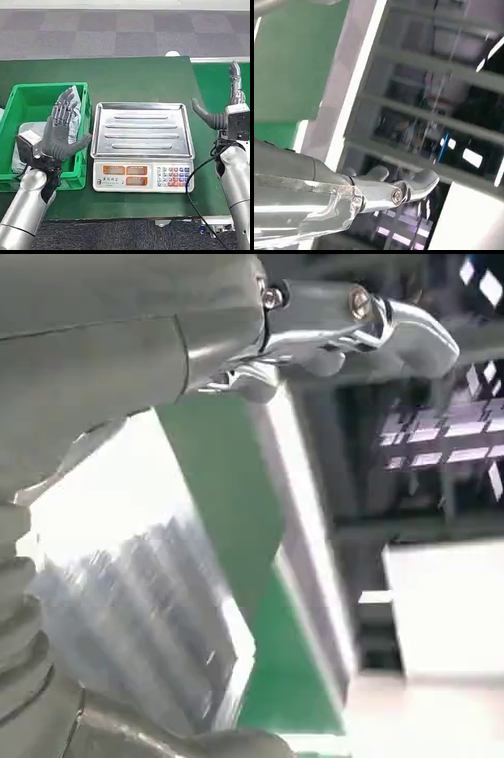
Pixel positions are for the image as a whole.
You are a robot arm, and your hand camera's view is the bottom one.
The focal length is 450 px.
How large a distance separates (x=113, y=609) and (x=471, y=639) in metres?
2.605

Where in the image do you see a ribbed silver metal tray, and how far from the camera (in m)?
(144, 621), 0.333 m

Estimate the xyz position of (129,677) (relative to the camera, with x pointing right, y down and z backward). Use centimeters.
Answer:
(-8.3, 11.8, -31.3)

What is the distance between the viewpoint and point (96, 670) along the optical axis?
0.284 metres

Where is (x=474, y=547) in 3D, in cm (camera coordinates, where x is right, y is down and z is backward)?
(116.2, 21.8, -227.5)

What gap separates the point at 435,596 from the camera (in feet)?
8.004

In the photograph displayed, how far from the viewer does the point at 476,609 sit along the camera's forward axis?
2.372 meters

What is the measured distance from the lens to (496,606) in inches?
91.57

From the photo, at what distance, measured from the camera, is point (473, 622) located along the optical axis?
240.3cm

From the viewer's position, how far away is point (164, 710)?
0.341 meters

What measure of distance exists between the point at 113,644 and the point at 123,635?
0.037 ft

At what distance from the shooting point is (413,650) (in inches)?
102.54

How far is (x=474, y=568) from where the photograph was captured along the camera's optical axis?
7.584 feet
